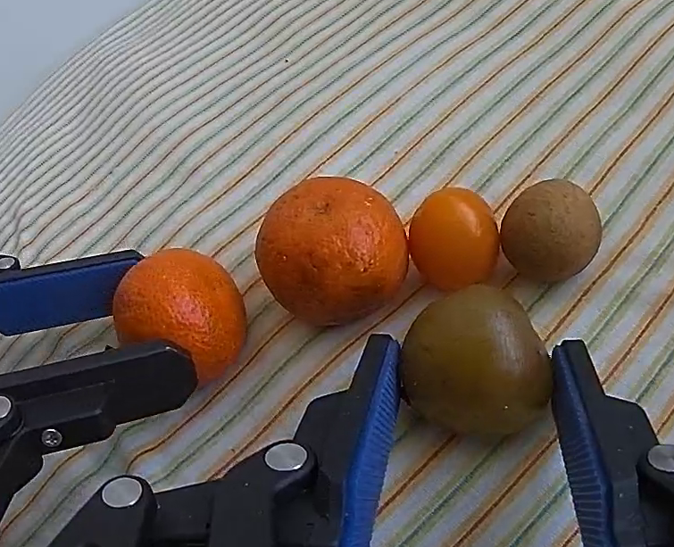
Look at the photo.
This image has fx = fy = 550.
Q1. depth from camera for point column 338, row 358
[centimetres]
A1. 14.1cm

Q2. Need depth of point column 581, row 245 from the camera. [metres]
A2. 0.120m

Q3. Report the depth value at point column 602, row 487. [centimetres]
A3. 7.2cm

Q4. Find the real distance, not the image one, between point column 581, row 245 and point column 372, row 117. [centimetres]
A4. 8.8cm

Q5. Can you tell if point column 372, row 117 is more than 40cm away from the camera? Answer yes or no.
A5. no

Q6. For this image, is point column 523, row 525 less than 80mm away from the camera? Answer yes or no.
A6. no

